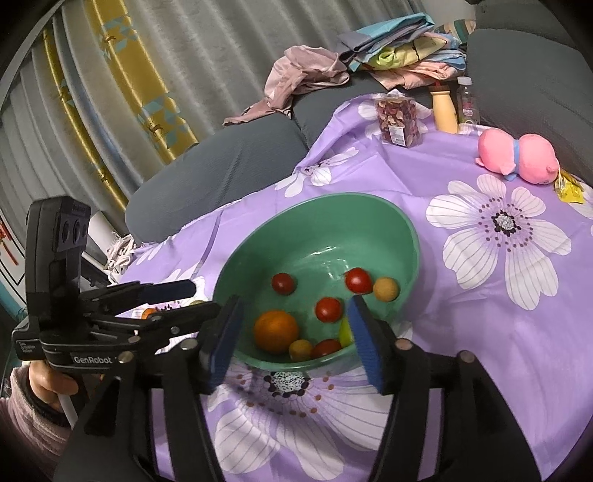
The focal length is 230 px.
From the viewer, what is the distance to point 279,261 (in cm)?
30.1

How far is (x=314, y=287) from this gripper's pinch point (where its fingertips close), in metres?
0.144

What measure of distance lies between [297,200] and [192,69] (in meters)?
0.922

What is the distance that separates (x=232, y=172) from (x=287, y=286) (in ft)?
1.580

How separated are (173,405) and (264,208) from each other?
470 millimetres

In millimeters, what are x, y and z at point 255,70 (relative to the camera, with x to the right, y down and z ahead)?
(-191, -774, 800)

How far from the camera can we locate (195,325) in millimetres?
127

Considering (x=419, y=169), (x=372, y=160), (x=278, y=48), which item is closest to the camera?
(x=419, y=169)

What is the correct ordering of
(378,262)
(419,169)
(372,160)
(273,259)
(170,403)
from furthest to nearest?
1. (372,160)
2. (419,169)
3. (273,259)
4. (378,262)
5. (170,403)

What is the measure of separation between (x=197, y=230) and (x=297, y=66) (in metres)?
0.541

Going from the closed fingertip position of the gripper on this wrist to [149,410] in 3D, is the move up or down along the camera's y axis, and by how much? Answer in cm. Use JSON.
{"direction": "down", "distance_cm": 2.0}

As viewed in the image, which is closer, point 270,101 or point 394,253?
point 394,253

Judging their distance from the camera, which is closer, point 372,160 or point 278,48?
point 372,160

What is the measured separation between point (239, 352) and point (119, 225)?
4.813 ft

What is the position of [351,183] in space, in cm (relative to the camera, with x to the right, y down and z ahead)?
(10.2, -11.3, 41.7)

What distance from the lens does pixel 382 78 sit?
1.591 feet

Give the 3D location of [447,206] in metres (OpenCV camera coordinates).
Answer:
(0.208, -0.050, 0.266)

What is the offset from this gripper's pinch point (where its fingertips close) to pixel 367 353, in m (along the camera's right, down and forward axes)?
(0.027, 0.007, -0.049)

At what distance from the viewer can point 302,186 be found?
481mm

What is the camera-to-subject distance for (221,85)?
32.59 inches

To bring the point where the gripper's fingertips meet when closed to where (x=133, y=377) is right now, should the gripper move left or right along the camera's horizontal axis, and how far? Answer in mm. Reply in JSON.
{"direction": "left", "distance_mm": 56}

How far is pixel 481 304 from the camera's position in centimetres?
16.1

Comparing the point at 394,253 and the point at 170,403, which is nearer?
the point at 170,403

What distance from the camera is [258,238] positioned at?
0.926 feet

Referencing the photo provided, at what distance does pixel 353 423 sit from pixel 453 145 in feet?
1.817

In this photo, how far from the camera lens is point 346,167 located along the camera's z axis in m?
0.445

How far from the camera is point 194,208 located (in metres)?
0.688
